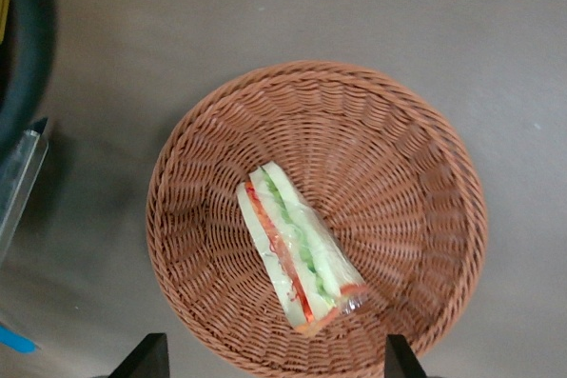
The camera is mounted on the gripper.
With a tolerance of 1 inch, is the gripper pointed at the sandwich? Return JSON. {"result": true}
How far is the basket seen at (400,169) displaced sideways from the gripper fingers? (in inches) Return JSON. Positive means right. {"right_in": 4}
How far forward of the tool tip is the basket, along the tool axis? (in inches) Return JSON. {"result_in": 7}
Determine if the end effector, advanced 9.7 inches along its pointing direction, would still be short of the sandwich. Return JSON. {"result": false}
